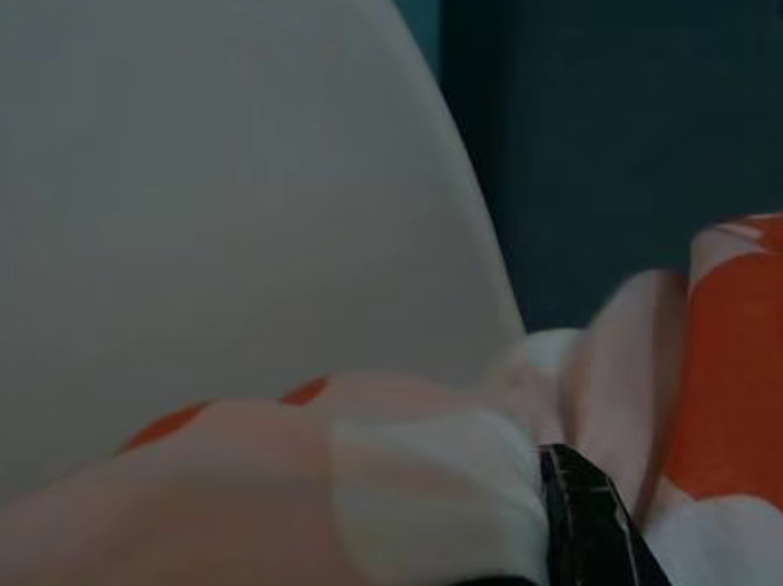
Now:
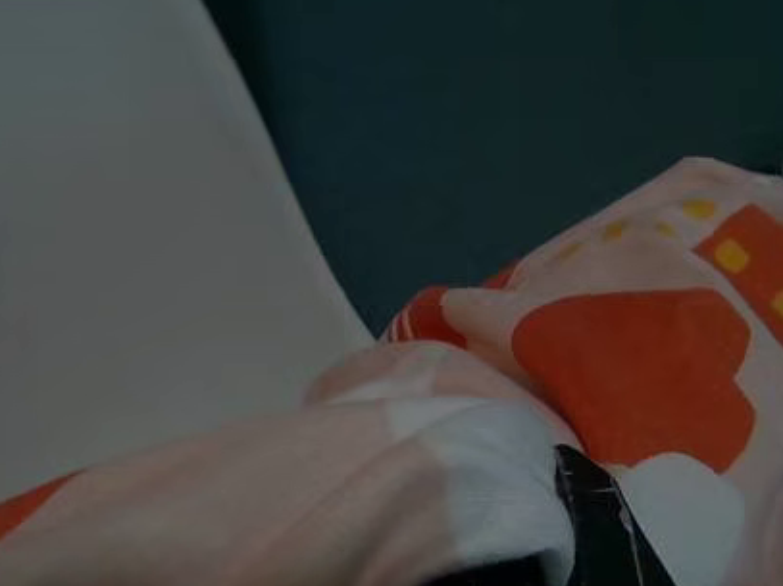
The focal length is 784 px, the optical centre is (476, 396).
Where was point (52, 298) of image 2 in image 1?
[264, 371]
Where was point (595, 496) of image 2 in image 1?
on the gripper
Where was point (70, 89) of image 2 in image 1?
[300, 169]
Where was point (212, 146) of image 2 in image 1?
[428, 222]
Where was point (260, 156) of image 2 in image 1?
[474, 231]
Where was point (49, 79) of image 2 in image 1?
[282, 160]
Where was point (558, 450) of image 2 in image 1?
on the gripper
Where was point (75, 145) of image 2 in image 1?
[299, 224]
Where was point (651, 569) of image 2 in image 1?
on the gripper
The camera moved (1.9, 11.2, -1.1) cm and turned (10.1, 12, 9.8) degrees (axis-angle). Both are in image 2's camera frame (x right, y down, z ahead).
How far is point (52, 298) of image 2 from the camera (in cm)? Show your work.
Match in image 1: (264, 371)
Lens distortion: small
Without the rotation = (264, 371) rotated by (-10.1, -12, -9.8) degrees = (81, 569)
Shift in y = 569 - 298 = 271 px
Pixels from centre = 569 - 396 = 173 px
Depth = (focal length * move down - pixels from centre * move ahead) / shift = (784 * 11.2 - 173 * (-1.1)) / 271 = (8780.8 - (-190.3)) / 271 = 8971.1 / 271 = 33.1 cm
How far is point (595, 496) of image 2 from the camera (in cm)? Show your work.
Match in image 1: it moves with the camera, so can't triangulate
Depth by eye ≈ 8.3 cm
